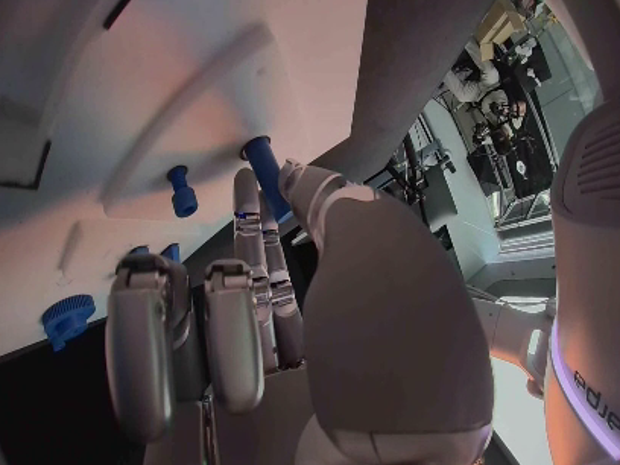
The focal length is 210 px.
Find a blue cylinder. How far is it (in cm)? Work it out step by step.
Pixel: (184, 202)
Edges: (175, 166), (188, 216)
Size in pixels = √((188 − 175)² + (216 − 166)²) = 52 px
Physical size ≈ 2.5 cm
Distance from the camera = focal length × physical size / size in pixels = 210 × 2.5 / 52 = 10.1 cm
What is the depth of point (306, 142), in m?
0.18
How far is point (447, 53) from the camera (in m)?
0.16
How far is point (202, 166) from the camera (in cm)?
11.4
